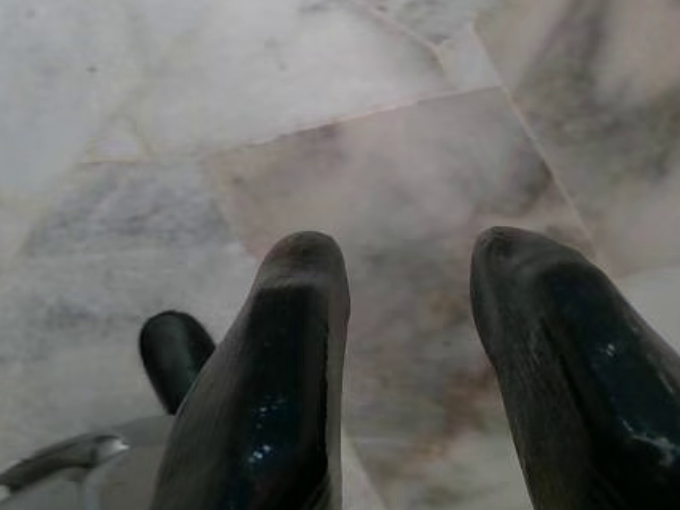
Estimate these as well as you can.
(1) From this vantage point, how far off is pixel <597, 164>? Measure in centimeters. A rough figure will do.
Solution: Around 69cm
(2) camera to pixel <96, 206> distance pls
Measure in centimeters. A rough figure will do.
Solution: Around 67cm
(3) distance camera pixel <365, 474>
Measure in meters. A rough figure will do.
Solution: Around 0.68m
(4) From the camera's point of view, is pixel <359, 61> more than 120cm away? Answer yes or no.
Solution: No
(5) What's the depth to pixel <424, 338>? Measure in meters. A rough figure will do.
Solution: Around 0.68m
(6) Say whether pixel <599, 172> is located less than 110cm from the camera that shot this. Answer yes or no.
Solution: Yes
